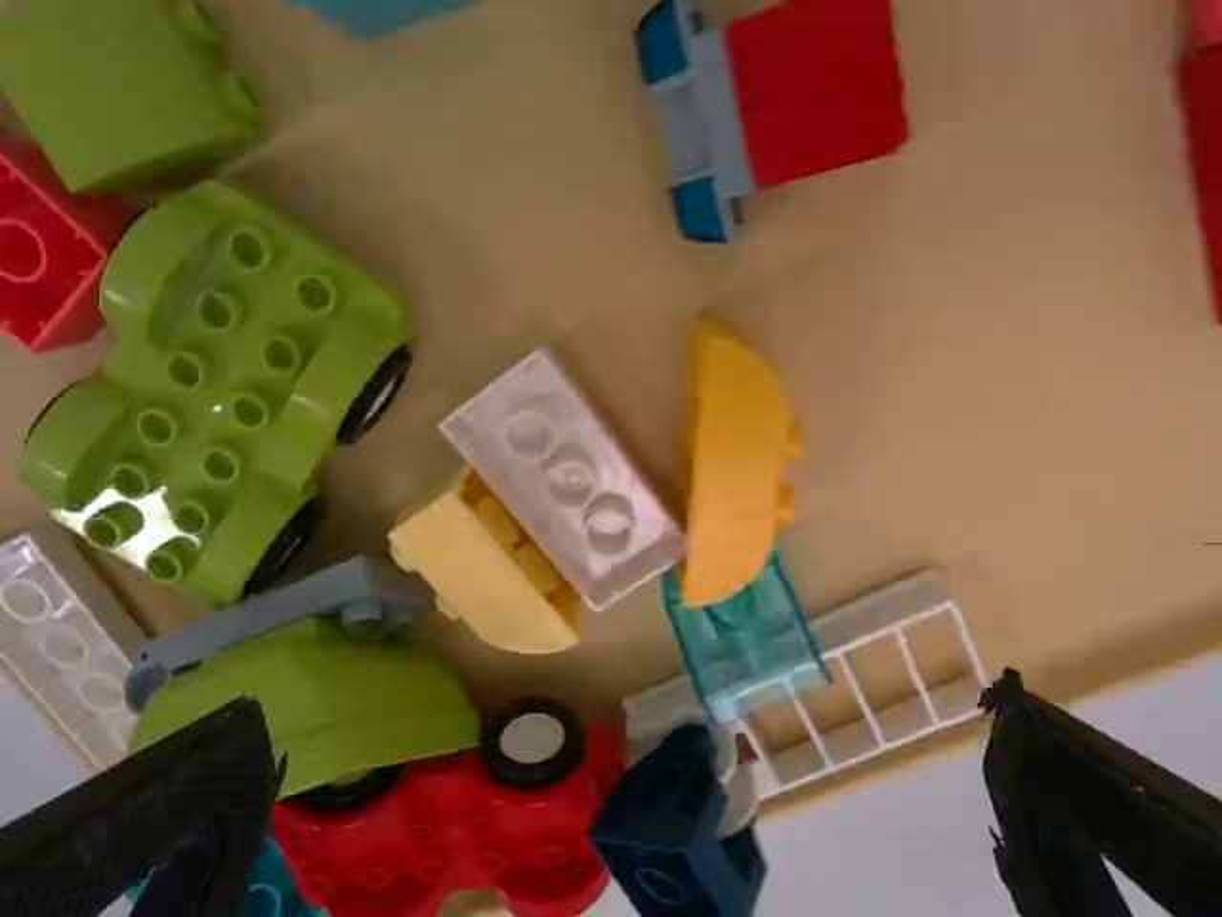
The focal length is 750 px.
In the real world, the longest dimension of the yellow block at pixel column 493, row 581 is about 5 cm.
